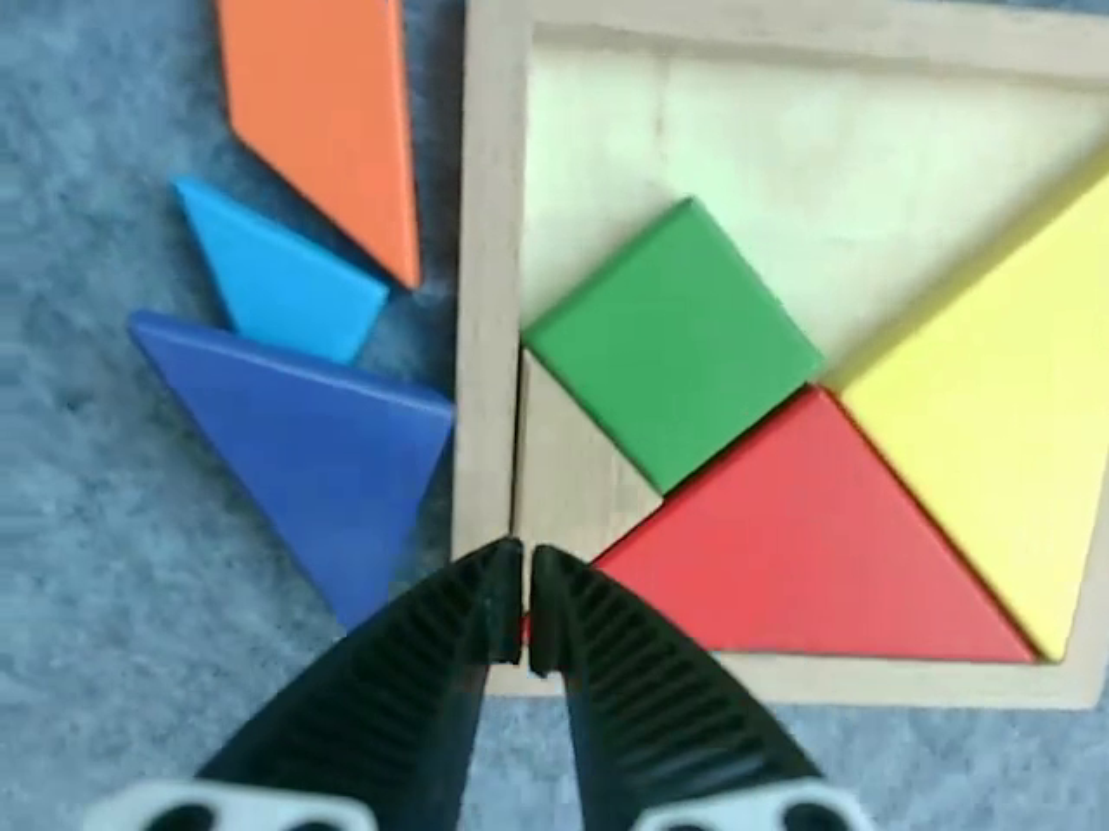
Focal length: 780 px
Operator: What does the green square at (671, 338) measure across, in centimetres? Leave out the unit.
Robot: 3.4
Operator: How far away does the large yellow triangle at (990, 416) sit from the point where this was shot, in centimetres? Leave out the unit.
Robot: 13.0
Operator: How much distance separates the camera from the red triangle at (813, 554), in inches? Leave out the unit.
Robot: 5.3
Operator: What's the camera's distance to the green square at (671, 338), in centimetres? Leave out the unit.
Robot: 12.3
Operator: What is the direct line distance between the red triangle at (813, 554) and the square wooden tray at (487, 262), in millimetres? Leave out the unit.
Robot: 73
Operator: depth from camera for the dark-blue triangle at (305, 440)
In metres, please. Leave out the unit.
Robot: 0.118
